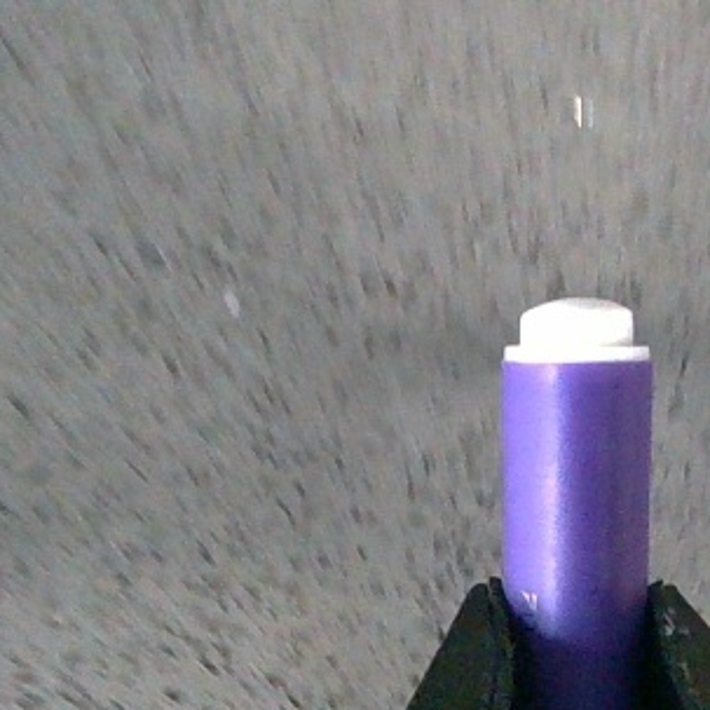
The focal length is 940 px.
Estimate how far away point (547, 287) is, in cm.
16.8
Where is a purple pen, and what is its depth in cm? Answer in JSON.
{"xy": [577, 383], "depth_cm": 8.8}
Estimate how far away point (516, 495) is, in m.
0.093
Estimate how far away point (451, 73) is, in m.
0.175
